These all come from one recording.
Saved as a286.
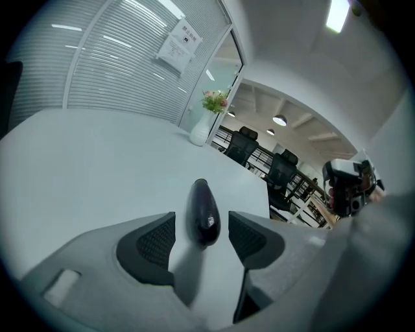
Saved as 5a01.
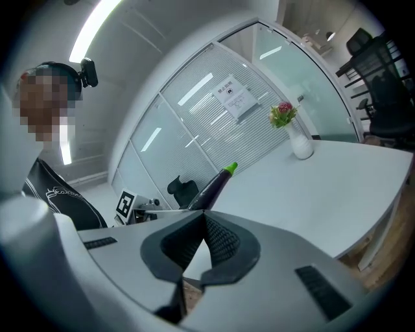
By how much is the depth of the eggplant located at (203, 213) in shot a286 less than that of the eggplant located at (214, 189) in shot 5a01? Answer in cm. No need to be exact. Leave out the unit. 7
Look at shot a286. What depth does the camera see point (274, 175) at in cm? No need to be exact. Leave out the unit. 148
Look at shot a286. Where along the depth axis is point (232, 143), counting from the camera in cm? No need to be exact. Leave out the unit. 186
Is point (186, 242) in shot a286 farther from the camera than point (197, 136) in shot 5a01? no
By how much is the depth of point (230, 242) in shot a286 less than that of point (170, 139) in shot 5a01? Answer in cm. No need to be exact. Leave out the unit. 125
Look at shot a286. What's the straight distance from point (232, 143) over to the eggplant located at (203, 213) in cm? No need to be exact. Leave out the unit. 187
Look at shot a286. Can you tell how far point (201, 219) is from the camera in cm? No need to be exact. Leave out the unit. 11
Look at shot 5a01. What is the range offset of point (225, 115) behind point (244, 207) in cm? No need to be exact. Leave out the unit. 61
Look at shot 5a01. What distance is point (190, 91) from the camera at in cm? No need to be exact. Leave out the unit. 114
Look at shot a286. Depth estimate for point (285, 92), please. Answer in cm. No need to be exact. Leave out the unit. 133
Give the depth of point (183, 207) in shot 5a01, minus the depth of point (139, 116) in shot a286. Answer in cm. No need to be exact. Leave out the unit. 62
